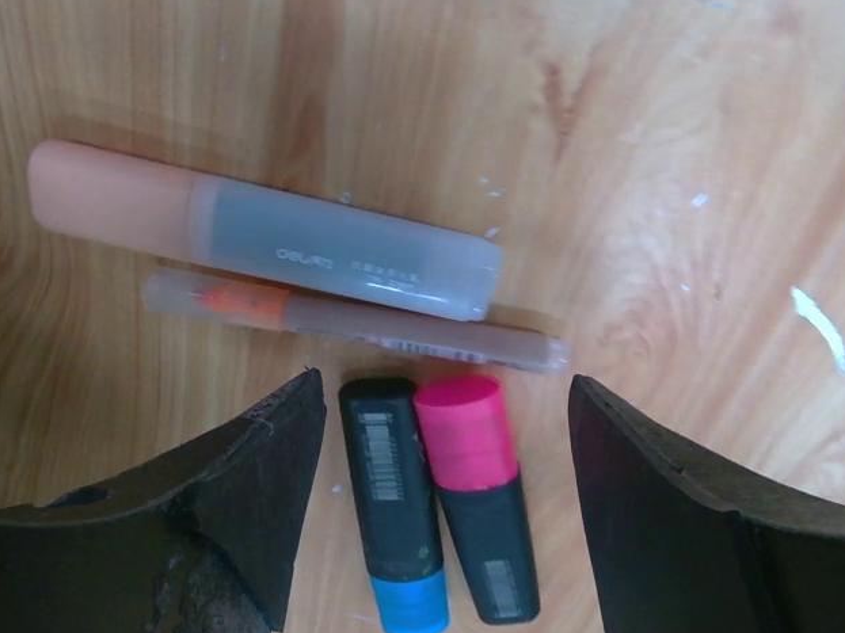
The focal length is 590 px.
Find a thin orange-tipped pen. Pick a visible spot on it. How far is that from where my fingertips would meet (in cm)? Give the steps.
Where the fingertips would meet: pixel (445, 386), depth ≈ 14.9 cm
Thin orange-tipped pen: pixel (356, 319), depth ≈ 16.3 cm
Ahead = object depth - fingertip depth = 16.3 - 14.9 = 1.4 cm
Right of the fingertips ≈ -2.5 cm
Down from the fingertips ≈ -1.7 cm
Distance = √(ahead² + right² + down²) = √(1.4² + (-2.5)² + (-1.7)²) = 3.3 cm
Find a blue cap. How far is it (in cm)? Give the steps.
Pixel: (413, 607)
Opposite edges: (379, 608), (446, 602)
Size in pixels = √((446 - 379)² + (608 - 602)²) = 67 px
Physical size ≈ 2.4 cm
Depth = focal length · physical size / size in pixels = 590 · 2.4 / 67 = 21.1 cm
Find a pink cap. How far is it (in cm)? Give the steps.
Pixel: (467, 431)
Opposite edges: (453, 378), (479, 489)
Size in pixels = √((479 - 453)² + (489 - 378)²) = 114 px
Physical size ≈ 3.6 cm
Depth = focal length · physical size / size in pixels = 590 · 3.6 / 114 = 18.6 cm
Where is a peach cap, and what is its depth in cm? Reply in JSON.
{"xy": [117, 198], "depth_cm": 14.1}
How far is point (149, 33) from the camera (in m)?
0.14
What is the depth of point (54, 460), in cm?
20.5
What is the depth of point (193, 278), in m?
0.17
